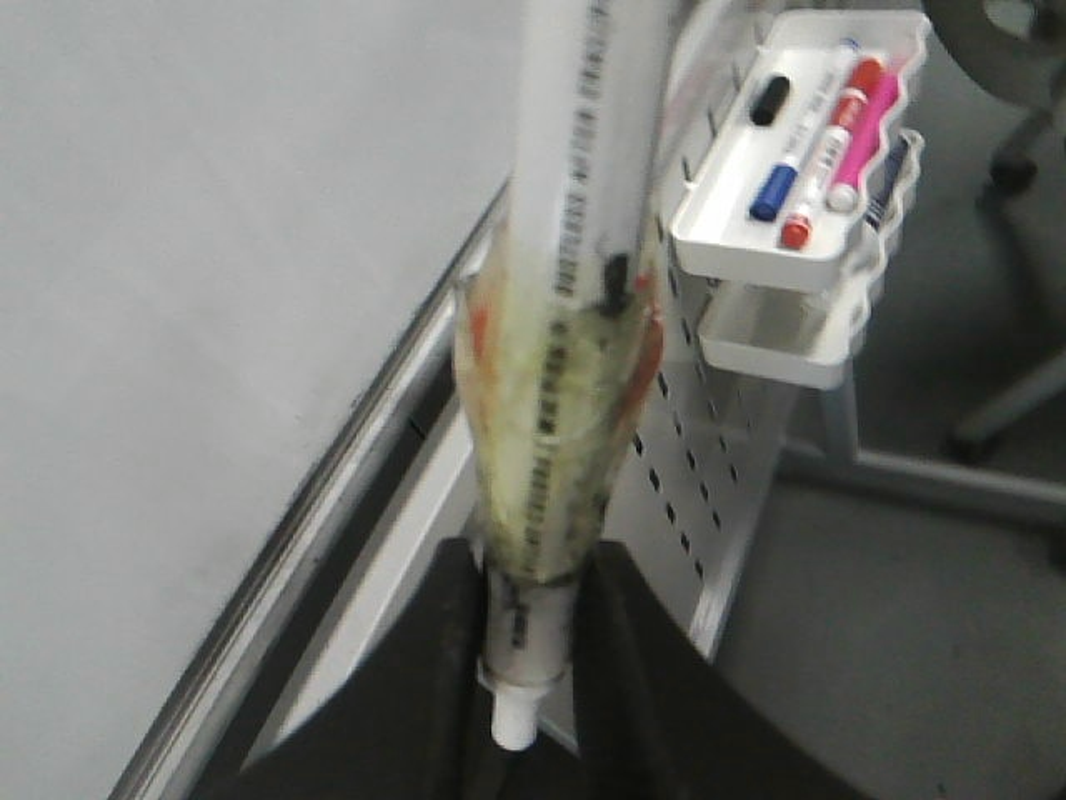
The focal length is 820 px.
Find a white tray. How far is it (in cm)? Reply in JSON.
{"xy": [723, 242], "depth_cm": 41.0}
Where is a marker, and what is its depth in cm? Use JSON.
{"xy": [772, 195], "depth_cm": 43.3}
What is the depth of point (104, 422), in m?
0.172
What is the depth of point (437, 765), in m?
0.064
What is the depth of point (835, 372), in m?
0.462
